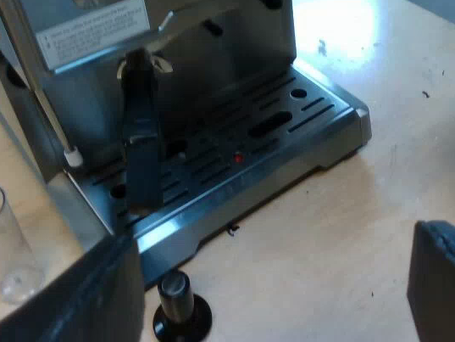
Q1. What's the 3D distance the tamper at pixel x=180, y=308 to the drip tray at pixel x=338, y=134?
A. 37.3 cm
B. 24.2 cm
C. 15.6 cm
A1. B.

Q2. the white label, width
A. 2.5 cm
B. 0.3 cm
C. 0.7 cm
D. 1.3 cm
A2. A.

Q3. From where this photo was taken, how far away is the white label?
A. 31.1 cm
B. 45.0 cm
A3. A.

Q4. Taking depth into account, what's the distance between the white label at pixel x=91, y=35 and the thin steam wand at pixel x=53, y=118?
A. 24.1 cm
B. 39.7 cm
C. 14.6 cm
D. 8.9 cm
A4. C.

Q5. How far away from the viewer does the thin steam wand sit?
A. 166.7 cm
B. 84.8 cm
C. 43.2 cm
A5. C.

